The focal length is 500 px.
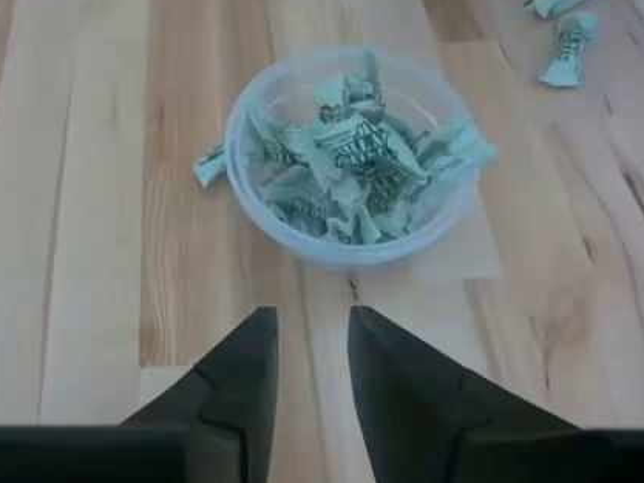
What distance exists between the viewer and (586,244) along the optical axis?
0.26 metres

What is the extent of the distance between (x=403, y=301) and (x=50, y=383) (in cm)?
16.7

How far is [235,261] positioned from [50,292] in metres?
0.09

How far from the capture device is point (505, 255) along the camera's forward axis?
256mm

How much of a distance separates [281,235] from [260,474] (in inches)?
4.89

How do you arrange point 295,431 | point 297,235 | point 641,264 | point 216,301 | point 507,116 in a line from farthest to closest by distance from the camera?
point 507,116
point 641,264
point 216,301
point 295,431
point 297,235

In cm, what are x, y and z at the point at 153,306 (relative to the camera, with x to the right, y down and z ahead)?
(-8.0, 3.1, 23.1)

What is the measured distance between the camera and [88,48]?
0.960 ft

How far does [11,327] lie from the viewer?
0.22 metres

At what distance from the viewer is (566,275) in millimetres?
254

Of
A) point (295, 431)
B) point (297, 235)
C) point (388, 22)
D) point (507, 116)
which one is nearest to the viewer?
point (297, 235)

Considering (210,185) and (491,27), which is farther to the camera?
(491,27)

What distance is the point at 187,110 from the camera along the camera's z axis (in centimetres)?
27.9

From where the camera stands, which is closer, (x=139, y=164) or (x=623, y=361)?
(x=623, y=361)

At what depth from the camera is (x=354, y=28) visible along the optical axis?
1.022ft

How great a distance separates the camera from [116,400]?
21.3 cm

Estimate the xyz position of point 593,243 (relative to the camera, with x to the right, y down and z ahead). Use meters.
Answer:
(0.133, 0.001, 0.262)

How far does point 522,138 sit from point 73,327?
9.94 inches

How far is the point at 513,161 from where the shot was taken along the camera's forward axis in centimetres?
27.9

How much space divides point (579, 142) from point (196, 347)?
0.753ft

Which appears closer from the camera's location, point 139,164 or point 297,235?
point 297,235

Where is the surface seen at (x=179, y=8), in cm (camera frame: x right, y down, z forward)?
(-9.1, -14.9, 31.0)

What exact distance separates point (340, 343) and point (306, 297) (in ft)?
0.09
